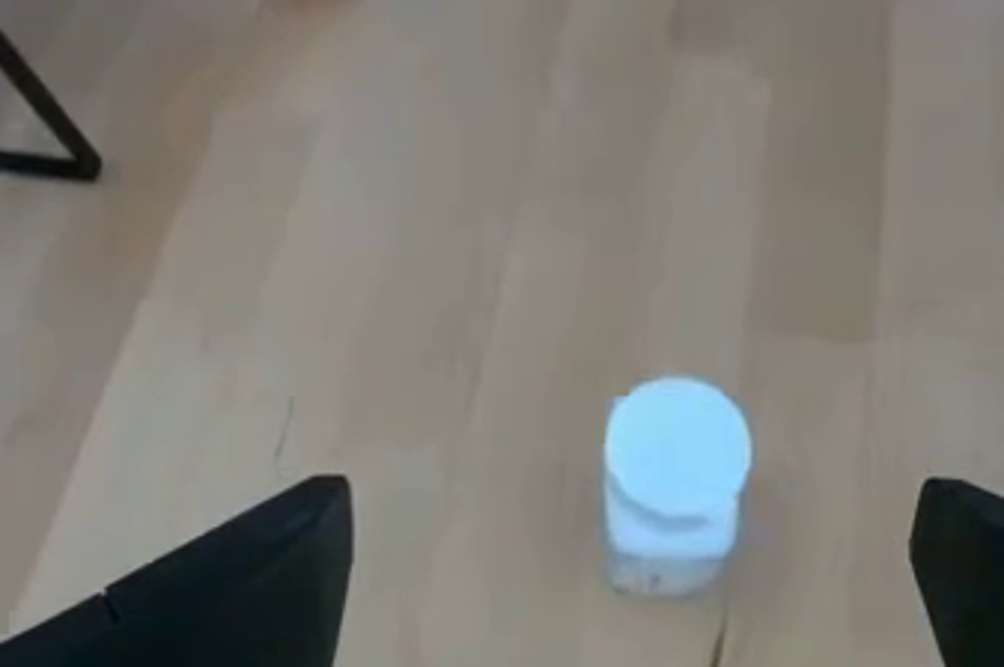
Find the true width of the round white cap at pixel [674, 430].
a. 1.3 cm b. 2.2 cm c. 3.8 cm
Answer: c.
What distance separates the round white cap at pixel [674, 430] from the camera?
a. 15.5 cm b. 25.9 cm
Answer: b.
